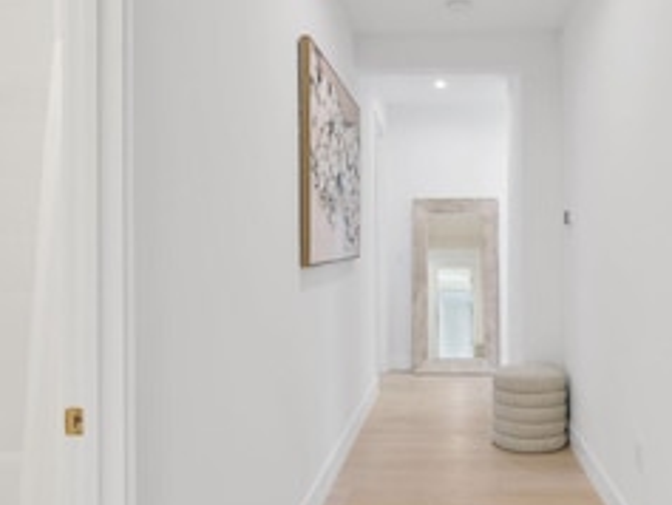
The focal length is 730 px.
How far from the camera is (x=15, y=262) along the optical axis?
3005 mm

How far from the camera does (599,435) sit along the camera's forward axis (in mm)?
3280

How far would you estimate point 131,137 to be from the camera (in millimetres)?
1364

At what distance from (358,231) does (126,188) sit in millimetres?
3121

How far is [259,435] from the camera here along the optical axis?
229 cm

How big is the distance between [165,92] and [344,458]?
2731 mm

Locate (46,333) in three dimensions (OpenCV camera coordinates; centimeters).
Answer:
(-66, 19, 181)

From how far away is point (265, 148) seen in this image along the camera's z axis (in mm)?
2421

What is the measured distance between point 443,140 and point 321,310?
4459 millimetres

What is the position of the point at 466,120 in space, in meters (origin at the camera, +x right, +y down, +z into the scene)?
(1.39, -1.37, 7.36)

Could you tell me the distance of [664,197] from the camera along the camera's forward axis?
2230mm

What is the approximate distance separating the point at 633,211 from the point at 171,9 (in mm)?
1825

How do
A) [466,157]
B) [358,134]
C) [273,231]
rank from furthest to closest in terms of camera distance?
[466,157]
[358,134]
[273,231]

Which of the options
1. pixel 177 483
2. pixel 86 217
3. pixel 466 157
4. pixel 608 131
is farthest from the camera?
pixel 466 157

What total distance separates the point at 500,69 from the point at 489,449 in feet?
7.65

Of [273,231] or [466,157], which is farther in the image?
[466,157]

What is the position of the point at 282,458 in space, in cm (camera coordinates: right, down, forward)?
(-17, 71, 257)

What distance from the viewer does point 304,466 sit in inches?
116

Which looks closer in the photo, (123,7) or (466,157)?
(123,7)

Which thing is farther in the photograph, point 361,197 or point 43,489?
point 361,197

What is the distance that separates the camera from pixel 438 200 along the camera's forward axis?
747 centimetres

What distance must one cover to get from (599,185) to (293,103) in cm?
145

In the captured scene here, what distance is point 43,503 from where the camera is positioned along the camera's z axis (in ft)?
6.12
